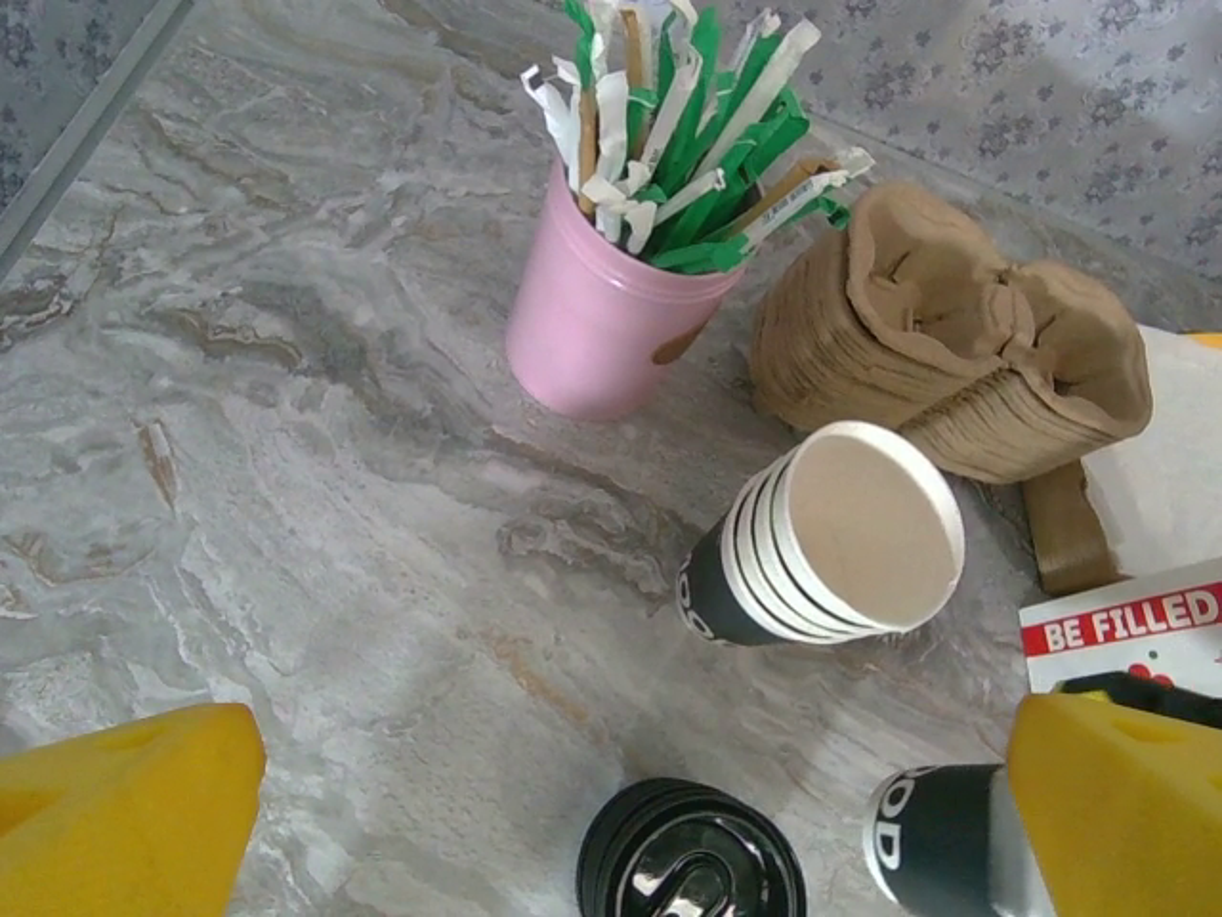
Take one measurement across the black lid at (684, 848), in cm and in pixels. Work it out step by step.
Physical size ≈ 9.6 cm
Edge pixels: (583, 848), (791, 848)
Size in the image = 791 − 583 = 208 px
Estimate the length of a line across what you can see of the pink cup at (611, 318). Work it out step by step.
Physical size ≈ 9.2 cm
Edge pixels: (526, 269), (677, 356)
Size in the image = √((677 − 526)² + (356 − 269)²) = 174 px
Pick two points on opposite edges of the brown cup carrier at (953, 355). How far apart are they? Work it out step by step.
Physical size ≈ 20.5 cm
Edge pixels: (788, 273), (1119, 438)
Size in the image = √((1119 − 788)² + (438 − 273)²) = 370 px
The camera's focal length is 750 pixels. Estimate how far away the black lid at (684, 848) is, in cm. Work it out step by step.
Depth = focal length × physical size / size in the image = 750 × 9.6 / 208 = 34.6 cm
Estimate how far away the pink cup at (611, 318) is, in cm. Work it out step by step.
Depth = focal length × physical size / size in the image = 750 × 9.2 / 174 = 39.7 cm
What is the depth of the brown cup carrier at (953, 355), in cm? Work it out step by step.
Depth = focal length × physical size / size in the image = 750 × 20.5 / 370 = 41.6 cm
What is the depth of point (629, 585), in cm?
43.8
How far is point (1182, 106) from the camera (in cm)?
60.0
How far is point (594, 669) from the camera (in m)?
0.415
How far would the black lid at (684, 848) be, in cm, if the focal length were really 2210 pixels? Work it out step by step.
Depth = focal length × physical size / size in the image = 2210 × 9.6 / 208 = 102.0 cm
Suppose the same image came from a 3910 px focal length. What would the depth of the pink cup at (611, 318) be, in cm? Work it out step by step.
Depth = focal length × physical size / size in the image = 3910 × 9.2 / 174 = 206.7 cm
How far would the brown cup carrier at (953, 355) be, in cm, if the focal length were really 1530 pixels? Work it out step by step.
Depth = focal length × physical size / size in the image = 1530 × 20.5 / 370 = 84.8 cm
